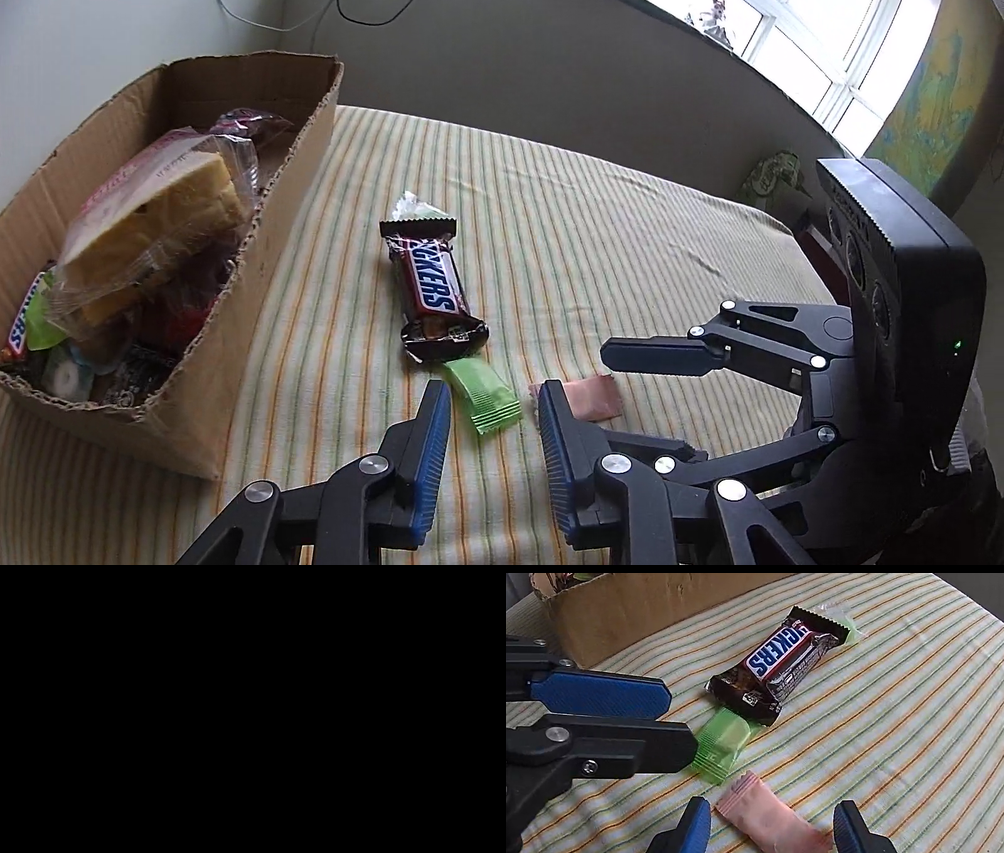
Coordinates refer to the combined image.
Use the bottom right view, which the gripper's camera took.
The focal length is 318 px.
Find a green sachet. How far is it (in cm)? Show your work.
Position in the image: (723, 743)
Edges: (700, 777), (735, 713)
Apparent size = √((735 − 700)² + (777 − 713)²) = 73 px
Real size ≈ 3.5 cm
Distance = focal length × real size ÷ apparent size = 318 × 3.5 ÷ 73 = 15.2 cm
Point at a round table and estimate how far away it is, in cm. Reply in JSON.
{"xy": [999, 761], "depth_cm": 13.9}
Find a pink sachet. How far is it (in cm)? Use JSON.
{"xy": [775, 833], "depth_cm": 12.1}
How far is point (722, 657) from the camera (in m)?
0.185
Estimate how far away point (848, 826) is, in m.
0.097
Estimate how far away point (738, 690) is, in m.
0.159
